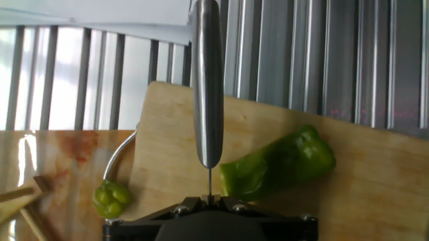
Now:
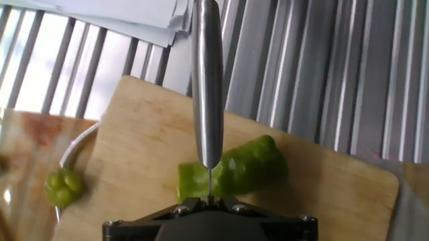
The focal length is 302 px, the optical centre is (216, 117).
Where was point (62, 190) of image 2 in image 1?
[111, 204]
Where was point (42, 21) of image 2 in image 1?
[58, 37]
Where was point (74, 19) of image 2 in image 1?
[90, 29]
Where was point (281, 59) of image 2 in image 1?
[307, 40]
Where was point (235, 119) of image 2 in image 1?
[269, 110]
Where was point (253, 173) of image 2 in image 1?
[298, 165]
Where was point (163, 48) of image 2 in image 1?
[185, 46]
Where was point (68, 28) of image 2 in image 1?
[84, 39]
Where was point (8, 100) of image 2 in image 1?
[40, 121]
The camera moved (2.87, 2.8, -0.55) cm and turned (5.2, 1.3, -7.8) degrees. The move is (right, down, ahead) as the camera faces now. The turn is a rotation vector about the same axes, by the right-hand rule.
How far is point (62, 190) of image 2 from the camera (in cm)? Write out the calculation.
Same point in image 1: (111, 204)
Lens distortion: small
Without the rotation = (111, 204) rotated by (-5.2, -1.3, 7.8) degrees = (87, 219)
Shift in y = 219 − 190 = 29 px
Pixels from centre = 219 − 117 = 102 px
Depth = (focal length × move down − pixels from centre × move ahead) / shift = (302 × 2.8 − 102 × (-0.55)) / 29 = (845.6 − (-56.1)) / 29 = 901.7 / 29 = 31.1 cm
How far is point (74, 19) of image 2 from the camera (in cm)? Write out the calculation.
Same point in image 1: (90, 29)
Lens distortion: small
Without the rotation = (90, 29) rotated by (-5.2, -1.3, 7.8) degrees = (96, 41)
Shift in x = 96 − 74 = 22 px
Pixels from centre = 96 − 216 = -120 px
Depth = (focal length × move right − pixels from centre × move ahead) / shift = (302 × 2.87 − (-120) × (-0.55)) / 22 = (866.74 − 66) / 22 = 800.74 / 22 = 36.4 cm
